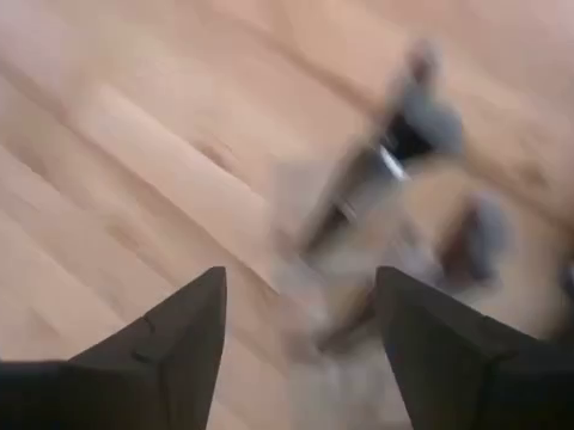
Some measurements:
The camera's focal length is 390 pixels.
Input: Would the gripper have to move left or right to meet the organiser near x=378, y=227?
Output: right
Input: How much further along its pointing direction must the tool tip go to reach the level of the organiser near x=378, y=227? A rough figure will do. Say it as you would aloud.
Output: one hundred thirty-eight millimetres
